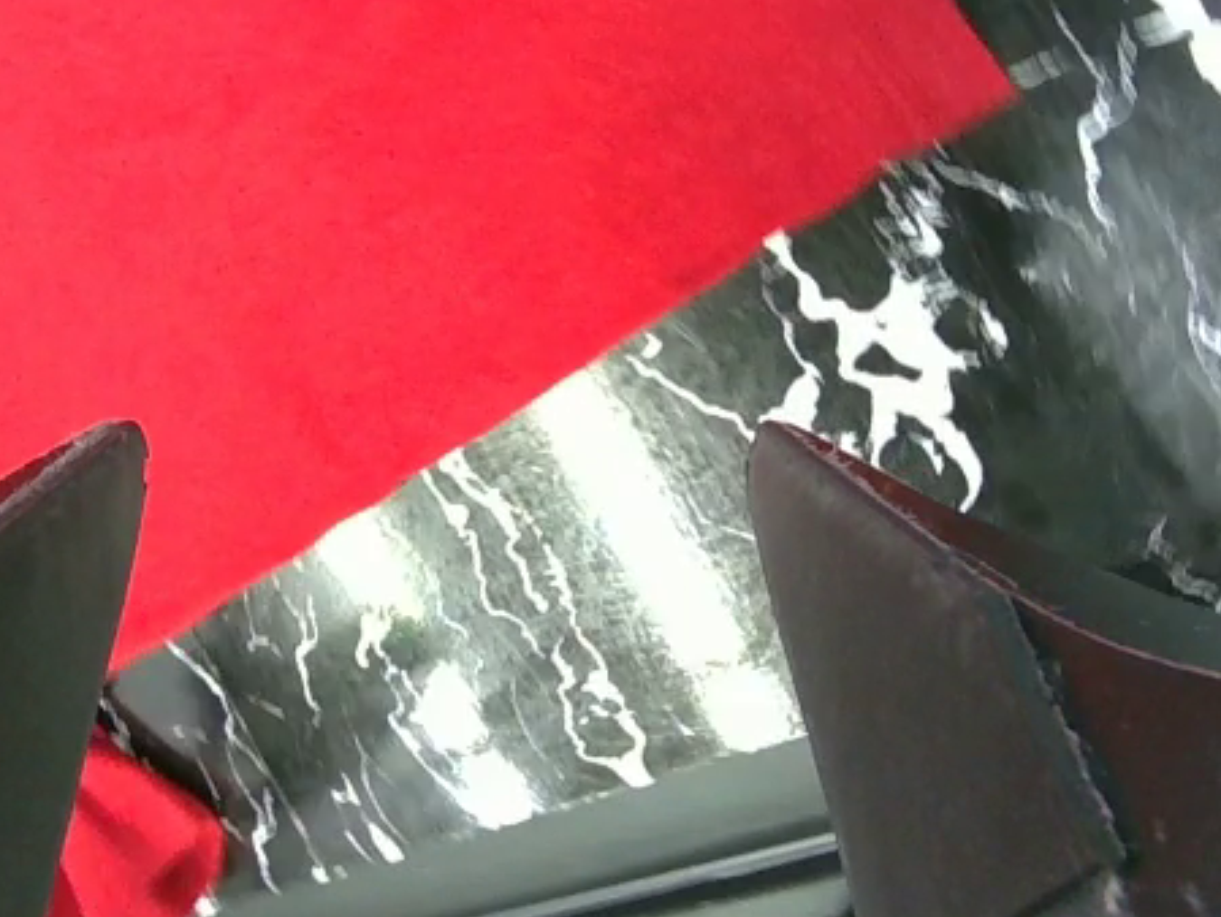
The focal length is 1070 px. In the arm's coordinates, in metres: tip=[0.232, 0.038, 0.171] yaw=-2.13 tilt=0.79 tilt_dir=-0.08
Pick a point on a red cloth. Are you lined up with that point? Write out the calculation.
Red cloth: pixel (248, 55)
Where the gripper would land, going straight down: (699, 284)
Offset right in the image: about -0.142 m
Offset up in the image: about 0.065 m
Image right, in the arm's axes = (cos(yaw), sin(yaw)) = (cos(-2.13), sin(-2.13)) = (-0.531, -0.848)
Image up, in the arm's axes = (-sin(yaw), cos(yaw)) = (0.848, -0.531)
Move = offset right * image right + offset up * image up = -0.142 * (-0.531, -0.848) + 0.065 * (0.848, -0.531) = (0.131, 0.086) m
Goal = tip + move = (0.232, 0.038) + (0.131, 0.086) = (0.363, 0.124) m
Length of the move = sqrt(0.131^2 + 0.086^2) = 0.157 m
Lined up (within 0.02 m)? 0.157 >= 0.02, so no
